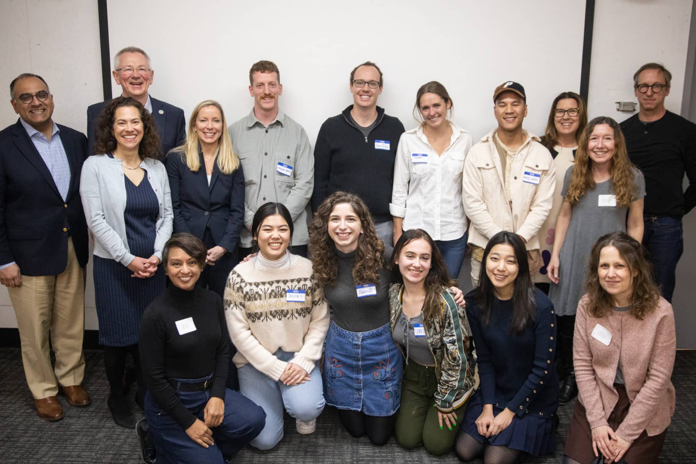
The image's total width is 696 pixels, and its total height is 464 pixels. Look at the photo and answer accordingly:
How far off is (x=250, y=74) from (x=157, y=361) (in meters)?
1.64

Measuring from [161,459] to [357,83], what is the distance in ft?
7.04

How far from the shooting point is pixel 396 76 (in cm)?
336

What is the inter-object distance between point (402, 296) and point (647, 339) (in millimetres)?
1046

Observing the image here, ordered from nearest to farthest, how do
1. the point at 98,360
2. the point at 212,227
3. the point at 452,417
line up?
the point at 452,417 < the point at 212,227 < the point at 98,360

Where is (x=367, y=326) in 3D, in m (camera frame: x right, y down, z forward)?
(0.10, 0.45, 2.55)

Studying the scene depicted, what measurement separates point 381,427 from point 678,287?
244 centimetres

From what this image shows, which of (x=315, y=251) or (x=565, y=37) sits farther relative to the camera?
(x=565, y=37)

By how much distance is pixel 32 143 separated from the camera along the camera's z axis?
278 centimetres

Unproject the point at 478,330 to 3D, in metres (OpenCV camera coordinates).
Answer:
(0.60, 0.45, 2.44)

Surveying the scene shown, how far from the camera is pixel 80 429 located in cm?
275

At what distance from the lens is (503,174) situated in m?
2.92

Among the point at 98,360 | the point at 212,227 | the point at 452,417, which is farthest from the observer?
the point at 98,360

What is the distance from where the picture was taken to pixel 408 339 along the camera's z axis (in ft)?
8.25

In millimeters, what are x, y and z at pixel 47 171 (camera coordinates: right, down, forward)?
(-1540, -309, 2780)

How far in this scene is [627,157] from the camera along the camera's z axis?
2736 mm

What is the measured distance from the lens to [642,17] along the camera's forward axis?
328cm

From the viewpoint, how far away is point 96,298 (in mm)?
2749

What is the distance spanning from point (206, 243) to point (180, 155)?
0.50 meters

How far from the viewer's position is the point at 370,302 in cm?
252

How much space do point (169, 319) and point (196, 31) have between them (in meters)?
1.94

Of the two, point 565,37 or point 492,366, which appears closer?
point 492,366

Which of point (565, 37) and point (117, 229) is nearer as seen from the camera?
point (117, 229)
